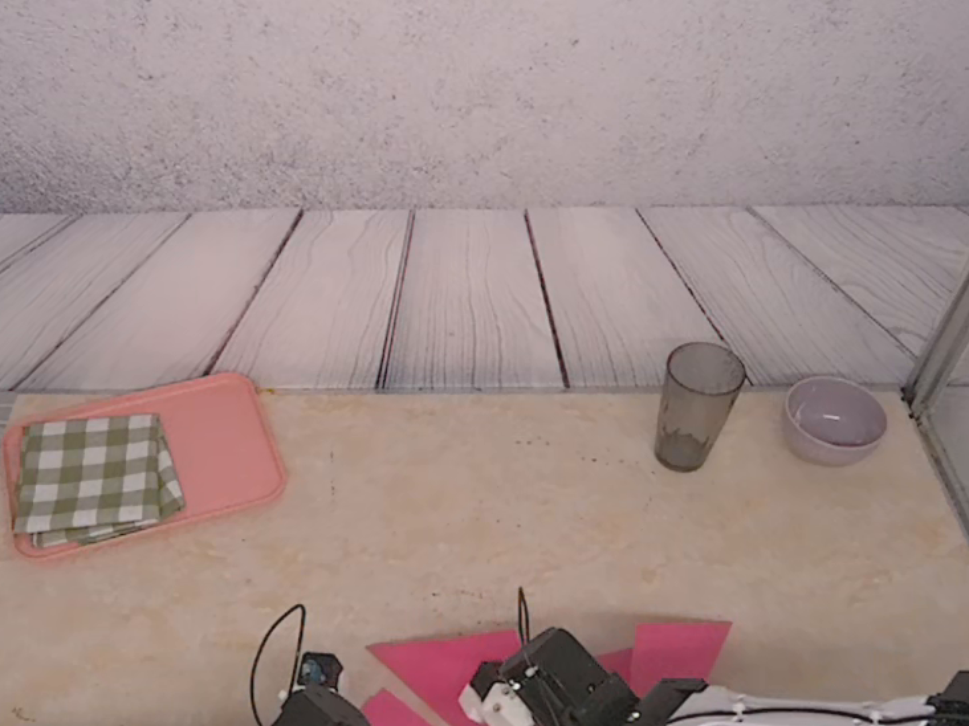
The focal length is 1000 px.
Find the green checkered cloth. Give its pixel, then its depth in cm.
(78, 482), 113.9 cm
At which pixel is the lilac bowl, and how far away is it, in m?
(829, 419), 1.165 m
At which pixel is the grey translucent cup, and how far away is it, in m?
(700, 388), 1.070 m
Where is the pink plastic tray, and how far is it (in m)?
(224, 431), 1.206 m
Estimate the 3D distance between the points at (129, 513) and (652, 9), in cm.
73.6
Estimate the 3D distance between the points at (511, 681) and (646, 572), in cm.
37.0
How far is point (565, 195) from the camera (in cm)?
107.8
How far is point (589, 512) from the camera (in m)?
1.129
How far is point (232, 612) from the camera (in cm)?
104.5
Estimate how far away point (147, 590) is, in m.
1.061
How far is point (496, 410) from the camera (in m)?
1.234
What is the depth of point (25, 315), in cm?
118.8
